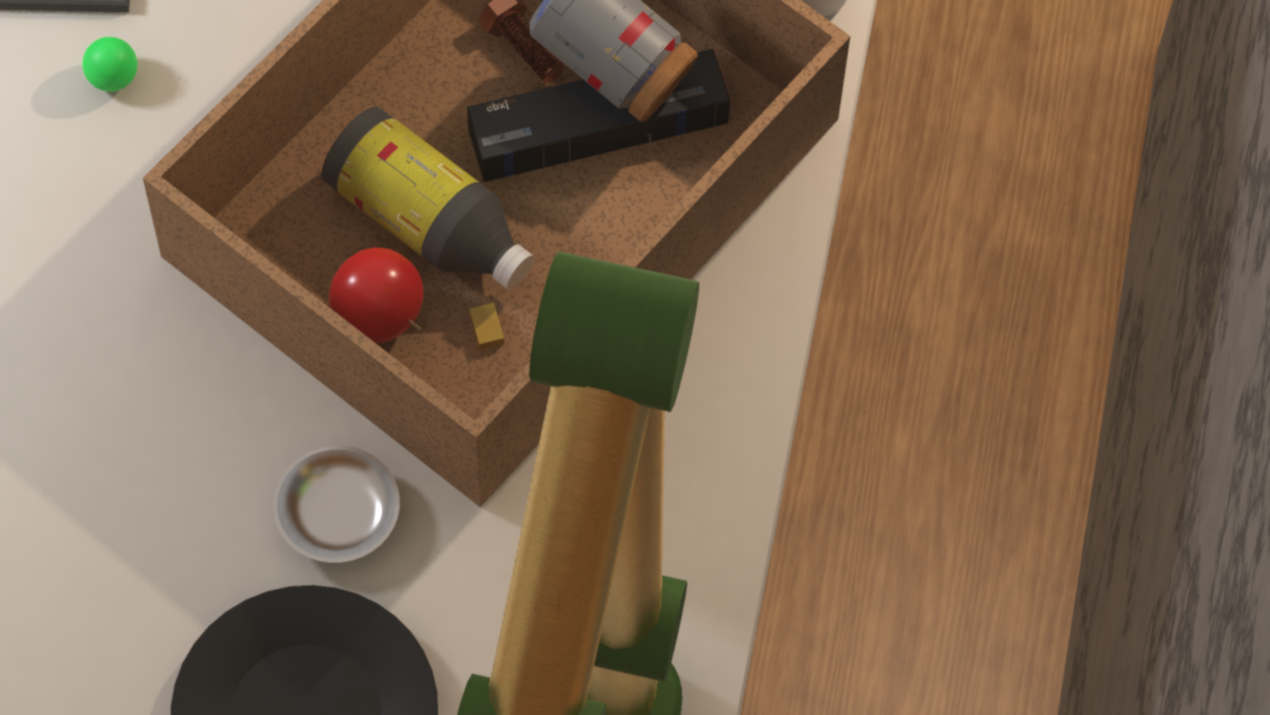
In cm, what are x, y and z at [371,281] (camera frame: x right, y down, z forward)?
(-18.2, -5.2, 241.0)

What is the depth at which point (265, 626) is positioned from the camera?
93.05 inches

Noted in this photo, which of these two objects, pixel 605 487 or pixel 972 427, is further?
pixel 972 427

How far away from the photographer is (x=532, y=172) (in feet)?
8.28

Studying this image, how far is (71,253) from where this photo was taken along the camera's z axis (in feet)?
8.18

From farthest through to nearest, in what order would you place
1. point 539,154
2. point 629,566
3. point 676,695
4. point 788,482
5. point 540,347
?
point 788,482 → point 539,154 → point 676,695 → point 629,566 → point 540,347

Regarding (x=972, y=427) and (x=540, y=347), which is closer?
(x=540, y=347)

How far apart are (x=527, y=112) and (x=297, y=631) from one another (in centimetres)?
41.5

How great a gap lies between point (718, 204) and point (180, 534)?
1.430ft

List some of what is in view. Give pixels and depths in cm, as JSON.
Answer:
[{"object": "bowl", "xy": [336, 504], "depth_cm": 241.0}, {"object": "block", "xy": [486, 326], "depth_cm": 245.9}]

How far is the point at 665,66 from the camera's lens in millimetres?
2448

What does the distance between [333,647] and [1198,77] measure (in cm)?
108.0

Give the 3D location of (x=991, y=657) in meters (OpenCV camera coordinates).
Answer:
(0.344, 0.289, 3.372)

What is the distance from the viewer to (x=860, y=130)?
3.61 m

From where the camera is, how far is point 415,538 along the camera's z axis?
2404 millimetres

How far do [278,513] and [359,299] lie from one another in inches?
6.18

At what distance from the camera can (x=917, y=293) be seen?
3.54 meters

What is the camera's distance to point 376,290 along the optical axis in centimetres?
240.9
